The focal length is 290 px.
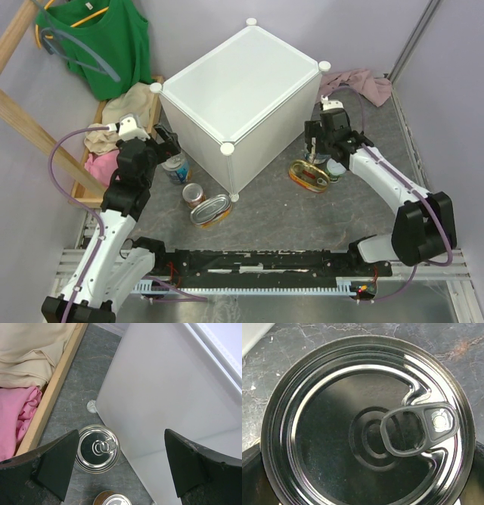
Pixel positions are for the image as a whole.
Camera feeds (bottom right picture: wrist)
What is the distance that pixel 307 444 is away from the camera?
118 mm

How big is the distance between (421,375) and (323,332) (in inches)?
6.50

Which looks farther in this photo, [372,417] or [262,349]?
[262,349]

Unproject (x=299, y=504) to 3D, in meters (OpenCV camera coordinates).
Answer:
(-0.025, 0.036, 0.114)

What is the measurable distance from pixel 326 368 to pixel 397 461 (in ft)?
0.158

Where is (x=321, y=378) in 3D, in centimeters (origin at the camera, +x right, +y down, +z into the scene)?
(-1.7, -1.4, 11.6)

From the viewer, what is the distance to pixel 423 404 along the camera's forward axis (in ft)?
0.384

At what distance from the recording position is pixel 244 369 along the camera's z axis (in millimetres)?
265

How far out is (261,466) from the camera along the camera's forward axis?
0.115 meters

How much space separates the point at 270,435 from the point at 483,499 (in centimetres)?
8.6

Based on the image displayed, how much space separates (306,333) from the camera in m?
0.260

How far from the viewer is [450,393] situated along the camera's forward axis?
0.384ft

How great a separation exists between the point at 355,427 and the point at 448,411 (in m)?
0.039

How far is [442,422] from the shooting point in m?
0.118

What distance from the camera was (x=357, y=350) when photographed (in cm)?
11.6

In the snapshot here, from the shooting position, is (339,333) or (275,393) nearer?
(275,393)

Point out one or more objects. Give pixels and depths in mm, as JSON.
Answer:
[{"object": "can", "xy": [330, 417], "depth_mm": 119}]

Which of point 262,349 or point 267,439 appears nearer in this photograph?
point 267,439
